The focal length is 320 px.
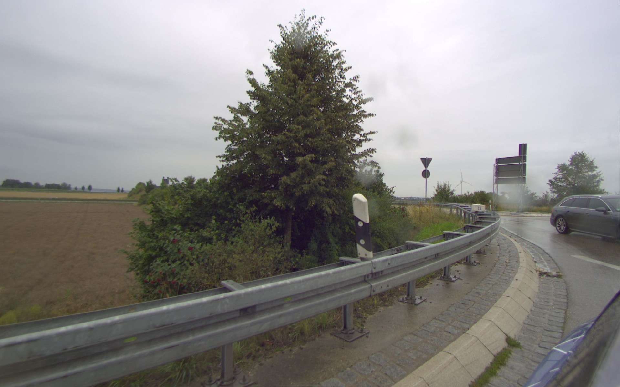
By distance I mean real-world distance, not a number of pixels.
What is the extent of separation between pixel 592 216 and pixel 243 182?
11.1 m

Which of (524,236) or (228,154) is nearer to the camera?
(228,154)

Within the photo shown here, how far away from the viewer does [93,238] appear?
2161 inches

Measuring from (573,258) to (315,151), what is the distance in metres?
6.25

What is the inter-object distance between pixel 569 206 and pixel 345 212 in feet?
27.5

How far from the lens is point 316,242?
9603 mm

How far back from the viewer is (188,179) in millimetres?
10682

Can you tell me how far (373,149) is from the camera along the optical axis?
912 centimetres

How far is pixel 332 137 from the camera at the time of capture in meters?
8.62

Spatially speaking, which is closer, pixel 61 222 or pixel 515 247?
pixel 515 247

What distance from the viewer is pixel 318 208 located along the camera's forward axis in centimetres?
810

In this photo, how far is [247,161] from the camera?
28.2 feet

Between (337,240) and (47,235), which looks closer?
(337,240)

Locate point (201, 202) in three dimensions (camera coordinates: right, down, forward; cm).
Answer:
(-320, 36, 985)

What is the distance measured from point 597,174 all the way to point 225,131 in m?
41.3

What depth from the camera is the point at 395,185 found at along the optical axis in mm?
13459

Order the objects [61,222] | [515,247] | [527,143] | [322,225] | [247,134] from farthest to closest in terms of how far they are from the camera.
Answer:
[61,222] → [527,143] → [322,225] → [247,134] → [515,247]

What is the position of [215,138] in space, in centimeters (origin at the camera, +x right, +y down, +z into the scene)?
(-233, -128, 828)

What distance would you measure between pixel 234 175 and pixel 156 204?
234 cm

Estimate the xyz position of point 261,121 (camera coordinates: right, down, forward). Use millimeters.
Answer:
(-1184, -1763, 8552)

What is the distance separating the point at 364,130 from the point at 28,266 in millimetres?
40157

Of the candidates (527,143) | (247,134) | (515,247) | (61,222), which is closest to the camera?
(515,247)

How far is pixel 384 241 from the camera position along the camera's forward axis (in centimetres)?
1027
